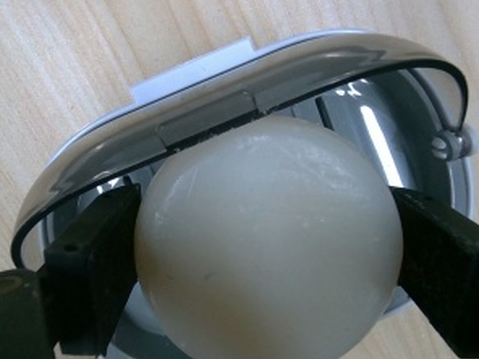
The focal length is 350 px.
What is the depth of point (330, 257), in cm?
7.9
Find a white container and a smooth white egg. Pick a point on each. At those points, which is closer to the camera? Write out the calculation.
White container: pixel (207, 68), depth ≈ 13.3 cm
Smooth white egg: pixel (269, 235), depth ≈ 7.7 cm
Depths: 7.7 < 13.3
Closer: smooth white egg
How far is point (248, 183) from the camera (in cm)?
7.5
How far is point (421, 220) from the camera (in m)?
0.081
